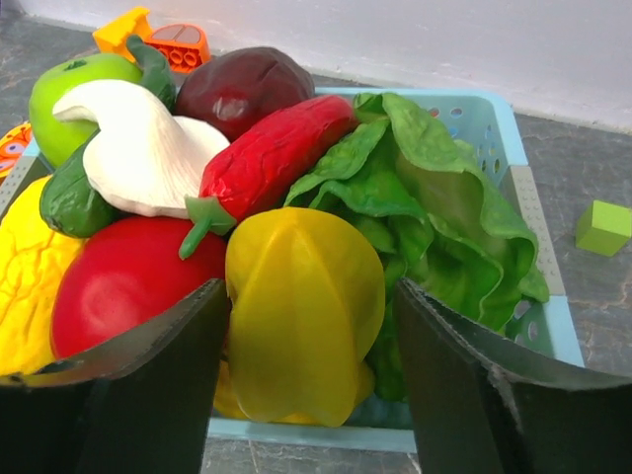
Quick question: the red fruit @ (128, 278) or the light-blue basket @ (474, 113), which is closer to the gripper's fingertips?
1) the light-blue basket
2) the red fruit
2)
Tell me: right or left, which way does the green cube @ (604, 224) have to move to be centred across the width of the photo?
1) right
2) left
2)
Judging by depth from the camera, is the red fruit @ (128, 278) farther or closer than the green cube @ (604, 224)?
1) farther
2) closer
2)
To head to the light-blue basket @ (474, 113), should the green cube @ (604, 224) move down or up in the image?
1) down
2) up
2)
